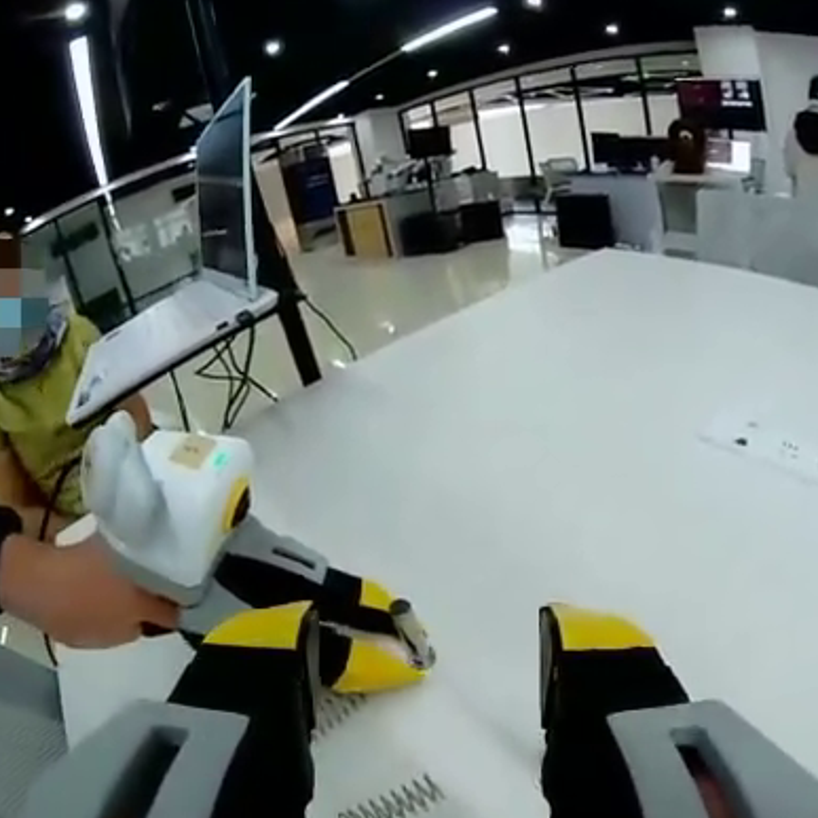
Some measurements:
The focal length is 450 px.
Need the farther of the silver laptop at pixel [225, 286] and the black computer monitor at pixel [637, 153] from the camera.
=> the black computer monitor
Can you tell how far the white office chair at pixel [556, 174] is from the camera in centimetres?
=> 453 cm
